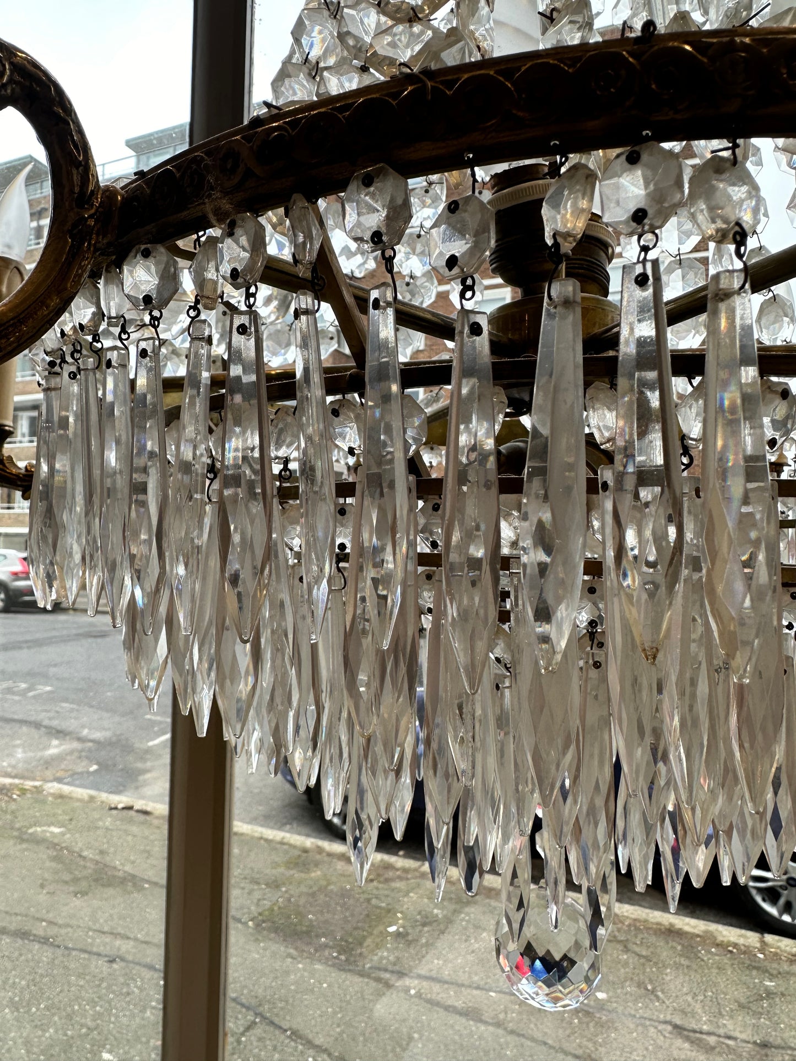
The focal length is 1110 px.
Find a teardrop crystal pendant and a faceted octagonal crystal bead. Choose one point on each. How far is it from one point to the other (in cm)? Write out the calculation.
Teardrop crystal pendant: at (737, 483), depth ≈ 25.1 cm
Faceted octagonal crystal bead: at (569, 205), depth ≈ 26.3 cm
Gap in the image plane ≈ 7.5 cm
Depth gap = 26.3 - 25.1 = 1.2 cm
Distance = √(gap in the image plane² + depth gap²) = √(7.5² + 1.2²) = 7.6 cm
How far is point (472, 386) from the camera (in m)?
0.28
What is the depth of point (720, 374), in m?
0.25
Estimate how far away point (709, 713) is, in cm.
27.6
